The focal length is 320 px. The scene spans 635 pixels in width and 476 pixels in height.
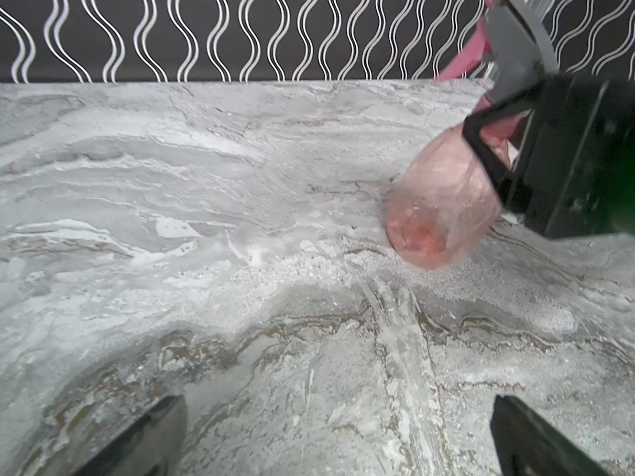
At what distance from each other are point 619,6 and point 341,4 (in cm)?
47.2

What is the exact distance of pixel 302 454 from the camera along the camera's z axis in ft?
0.615

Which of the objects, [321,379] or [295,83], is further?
[295,83]

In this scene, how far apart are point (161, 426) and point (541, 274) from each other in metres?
0.349

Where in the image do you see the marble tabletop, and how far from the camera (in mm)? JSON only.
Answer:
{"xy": [138, 213], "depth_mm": 273}

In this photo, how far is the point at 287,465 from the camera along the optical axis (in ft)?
0.601

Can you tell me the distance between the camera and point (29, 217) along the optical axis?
0.836 ft

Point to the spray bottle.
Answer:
[443,202]

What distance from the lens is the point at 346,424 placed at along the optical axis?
0.200m

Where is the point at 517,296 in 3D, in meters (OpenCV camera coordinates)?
(0.189, 0.051, 0.287)

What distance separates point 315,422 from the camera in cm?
19.9

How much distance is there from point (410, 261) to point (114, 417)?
234 mm

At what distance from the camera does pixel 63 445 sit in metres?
0.176

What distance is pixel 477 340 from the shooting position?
251 millimetres

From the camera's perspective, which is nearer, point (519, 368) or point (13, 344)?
point (13, 344)

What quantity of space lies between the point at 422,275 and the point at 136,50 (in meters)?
0.400

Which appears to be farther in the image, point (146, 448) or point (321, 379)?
point (321, 379)

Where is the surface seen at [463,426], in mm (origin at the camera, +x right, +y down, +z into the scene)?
(99, 119, 209)

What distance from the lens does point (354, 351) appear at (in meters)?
0.230
